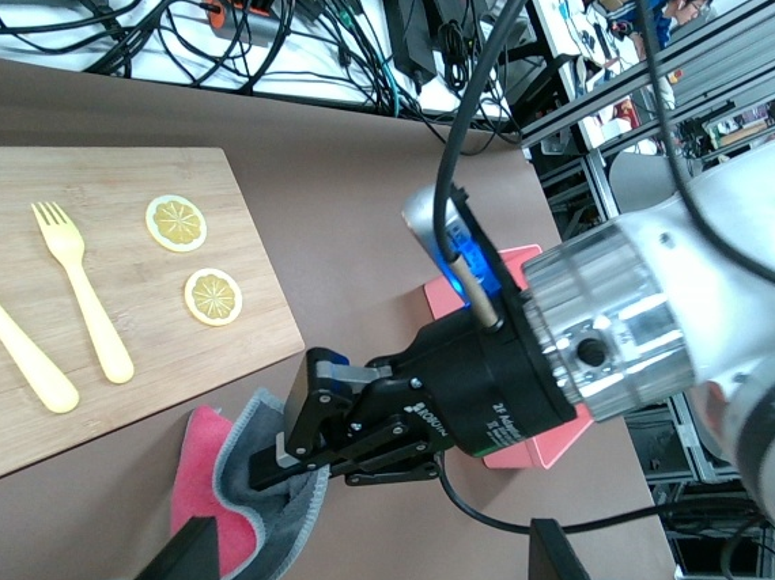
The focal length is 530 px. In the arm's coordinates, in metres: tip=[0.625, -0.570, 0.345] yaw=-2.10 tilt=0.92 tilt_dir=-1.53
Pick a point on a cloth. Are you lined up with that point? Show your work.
Cloth: pixel (222, 505)
Where the gripper would land if it went straight down: (46, 531)
Gap right in the picture ≈ 0.062 m
Gap up in the picture ≈ 0.014 m
Picture right, in the arm's axes = (cos(yaw), sin(yaw)) = (cos(-2.10), sin(-2.10)) = (-0.505, -0.863)
Picture up, in the arm's axes = (-sin(yaw), cos(yaw)) = (0.863, -0.505)
Move = gap right × picture right + gap up × picture up = 0.062 × (-0.505, -0.863) + 0.014 × (0.863, -0.505) = (-0.019, -0.061) m
Target = tip + move = (0.625, -0.570) + (-0.019, -0.061) = (0.606, -0.631) m
Length of the move = √((-0.019)² + (-0.061)²) = 0.064 m
Lined up (within 0.02 m)? 0.064 ≥ 0.02, so no
